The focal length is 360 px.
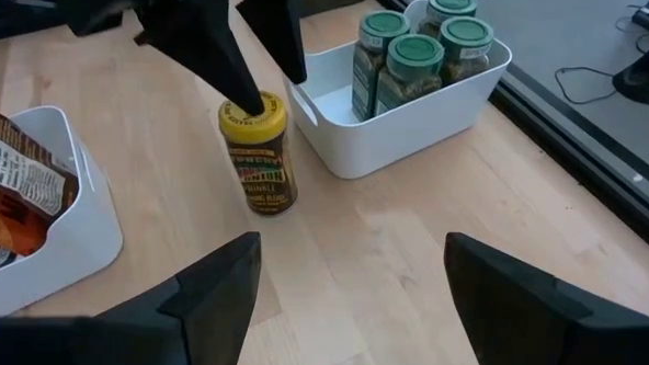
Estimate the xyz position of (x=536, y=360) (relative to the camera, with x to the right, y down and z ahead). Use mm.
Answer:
(40, 34, 67)

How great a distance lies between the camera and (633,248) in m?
0.295

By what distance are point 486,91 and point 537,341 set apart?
31.6 cm

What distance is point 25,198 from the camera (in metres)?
0.247

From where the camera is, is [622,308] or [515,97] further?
[515,97]

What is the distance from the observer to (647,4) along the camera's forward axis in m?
2.019

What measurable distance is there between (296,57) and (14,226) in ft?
0.828

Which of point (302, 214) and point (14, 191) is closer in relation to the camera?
point (14, 191)

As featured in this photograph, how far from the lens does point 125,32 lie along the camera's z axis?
53.1 centimetres

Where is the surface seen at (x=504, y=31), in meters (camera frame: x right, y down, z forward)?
(1.033, -0.867, 2.033)

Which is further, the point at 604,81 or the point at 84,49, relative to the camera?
the point at 604,81

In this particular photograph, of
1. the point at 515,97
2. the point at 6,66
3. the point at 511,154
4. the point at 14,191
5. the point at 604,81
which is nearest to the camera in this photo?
the point at 14,191

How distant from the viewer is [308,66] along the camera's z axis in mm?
380

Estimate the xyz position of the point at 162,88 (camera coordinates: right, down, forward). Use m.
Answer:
(-0.205, -0.119, 0.445)

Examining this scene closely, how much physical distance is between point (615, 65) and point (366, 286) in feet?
7.212

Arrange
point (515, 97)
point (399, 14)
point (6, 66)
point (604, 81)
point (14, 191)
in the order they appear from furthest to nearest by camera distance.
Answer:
1. point (604, 81)
2. point (6, 66)
3. point (515, 97)
4. point (399, 14)
5. point (14, 191)

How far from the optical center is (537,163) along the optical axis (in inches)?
13.90

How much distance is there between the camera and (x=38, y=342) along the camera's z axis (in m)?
0.035

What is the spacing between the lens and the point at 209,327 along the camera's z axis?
0.068 m

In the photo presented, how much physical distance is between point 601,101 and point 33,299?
2.094 meters

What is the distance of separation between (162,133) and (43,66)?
0.250 meters

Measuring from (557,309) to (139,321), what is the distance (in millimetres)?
70

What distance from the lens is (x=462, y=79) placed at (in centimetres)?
31.4
